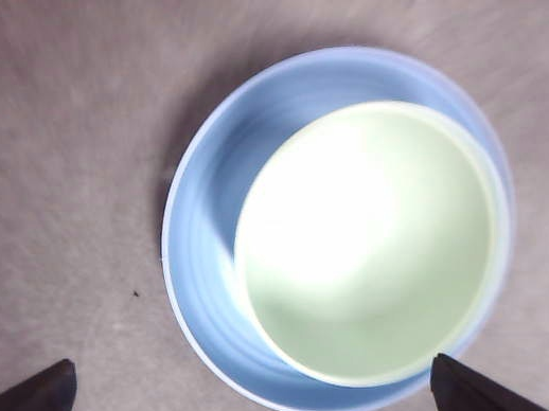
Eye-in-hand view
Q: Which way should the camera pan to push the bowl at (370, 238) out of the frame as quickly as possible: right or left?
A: Left.
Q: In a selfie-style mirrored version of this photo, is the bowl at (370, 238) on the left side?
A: Yes.
